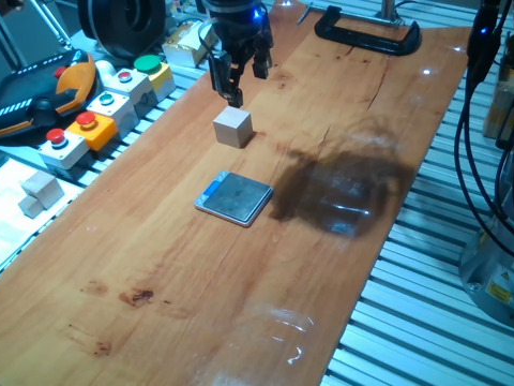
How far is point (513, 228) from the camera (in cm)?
68.9
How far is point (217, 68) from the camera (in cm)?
74.0
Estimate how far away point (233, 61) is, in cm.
76.2
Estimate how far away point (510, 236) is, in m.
0.695
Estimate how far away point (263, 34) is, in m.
0.823
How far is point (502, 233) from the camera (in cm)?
70.7
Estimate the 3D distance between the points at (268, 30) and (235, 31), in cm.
10.8
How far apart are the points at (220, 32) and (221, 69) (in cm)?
5.3
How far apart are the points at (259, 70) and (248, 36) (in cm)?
12.9
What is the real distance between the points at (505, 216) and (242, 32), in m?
0.464
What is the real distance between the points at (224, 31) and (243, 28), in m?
0.030
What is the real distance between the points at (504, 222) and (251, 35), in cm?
46.0
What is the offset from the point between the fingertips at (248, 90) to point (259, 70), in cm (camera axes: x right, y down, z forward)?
1.7, -3.9, 1.5
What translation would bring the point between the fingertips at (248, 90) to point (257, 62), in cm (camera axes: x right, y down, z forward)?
1.4, -4.9, 0.5
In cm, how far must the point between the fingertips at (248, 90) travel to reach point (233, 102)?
5.7
